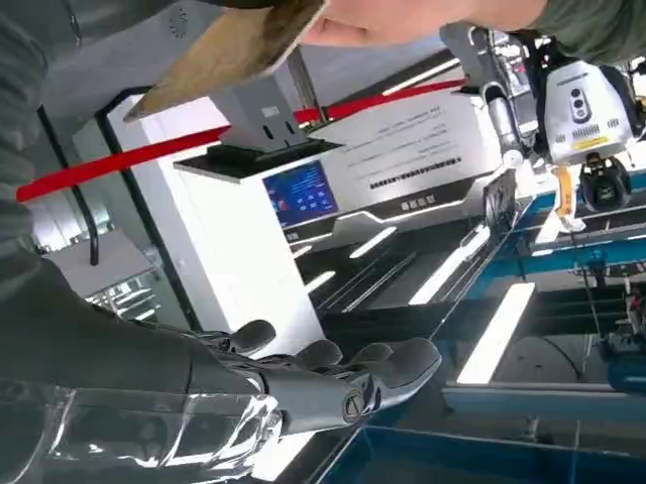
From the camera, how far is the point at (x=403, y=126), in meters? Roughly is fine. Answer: Roughly 6.93 meters
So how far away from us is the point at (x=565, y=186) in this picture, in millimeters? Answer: Roughly 1768 millimeters
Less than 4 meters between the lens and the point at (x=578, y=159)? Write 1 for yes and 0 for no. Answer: 1
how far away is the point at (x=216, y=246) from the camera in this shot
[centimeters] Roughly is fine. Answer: Roughly 344 centimeters
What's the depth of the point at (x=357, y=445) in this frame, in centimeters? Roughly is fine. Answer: Roughly 231 centimeters
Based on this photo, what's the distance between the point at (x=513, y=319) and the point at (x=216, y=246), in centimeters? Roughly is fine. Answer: Roughly 225 centimeters
